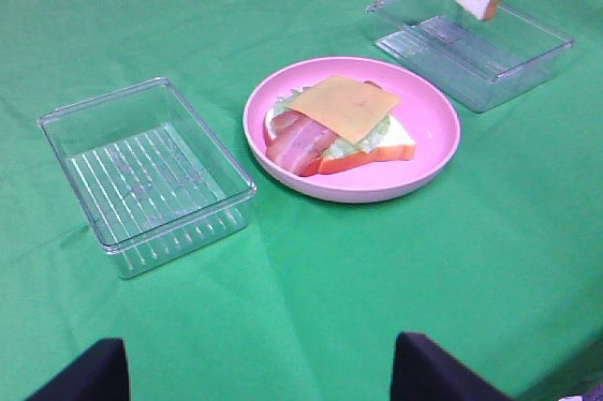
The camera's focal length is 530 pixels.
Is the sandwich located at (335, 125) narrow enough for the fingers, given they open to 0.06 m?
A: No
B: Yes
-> A
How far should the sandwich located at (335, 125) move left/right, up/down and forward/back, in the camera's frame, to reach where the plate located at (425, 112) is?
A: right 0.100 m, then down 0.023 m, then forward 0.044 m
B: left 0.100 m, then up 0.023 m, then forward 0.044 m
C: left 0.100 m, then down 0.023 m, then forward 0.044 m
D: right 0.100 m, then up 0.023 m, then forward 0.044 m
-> D
